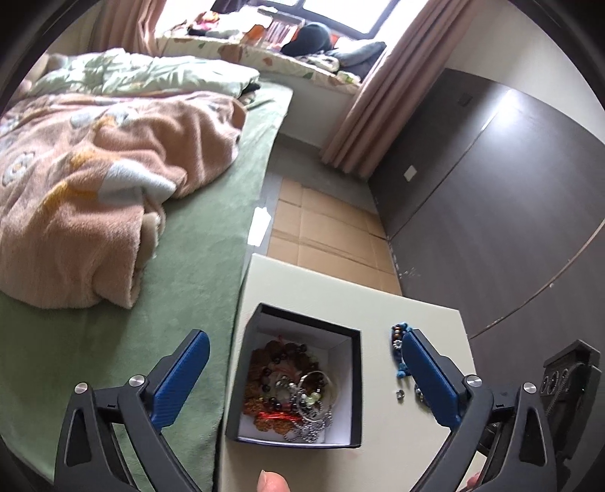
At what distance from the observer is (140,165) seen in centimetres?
21.4

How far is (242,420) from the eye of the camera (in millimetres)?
161

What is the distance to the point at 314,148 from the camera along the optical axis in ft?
5.187

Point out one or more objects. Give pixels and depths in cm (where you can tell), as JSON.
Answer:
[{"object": "ring", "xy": [399, 395]}, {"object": "black jewelry box", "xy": [298, 382], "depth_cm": 20.2}, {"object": "pale table", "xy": [378, 314], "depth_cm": 32.6}, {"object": "peach blanket", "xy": [94, 181]}, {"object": "bed", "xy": [181, 273], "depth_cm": 23.6}, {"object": "blue braided bracelet", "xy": [398, 347]}]

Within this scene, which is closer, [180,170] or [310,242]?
[180,170]

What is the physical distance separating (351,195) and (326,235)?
0.541 metres

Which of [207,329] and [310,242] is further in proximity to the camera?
[310,242]

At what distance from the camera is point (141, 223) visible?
7.25 inches

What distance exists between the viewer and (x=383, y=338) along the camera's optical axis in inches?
11.94

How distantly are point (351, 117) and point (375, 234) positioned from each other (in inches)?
30.22

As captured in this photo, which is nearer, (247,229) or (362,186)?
(247,229)

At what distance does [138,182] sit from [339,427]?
0.325 metres

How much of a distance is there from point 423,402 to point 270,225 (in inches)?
35.53

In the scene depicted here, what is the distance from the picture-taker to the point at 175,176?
262 millimetres

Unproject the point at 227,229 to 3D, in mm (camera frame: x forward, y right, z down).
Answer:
(305, -106, -47)

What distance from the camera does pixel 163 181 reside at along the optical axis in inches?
9.29

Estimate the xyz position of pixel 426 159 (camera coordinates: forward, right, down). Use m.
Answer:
(1.120, 0.705, -0.599)

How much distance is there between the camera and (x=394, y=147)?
147.3cm
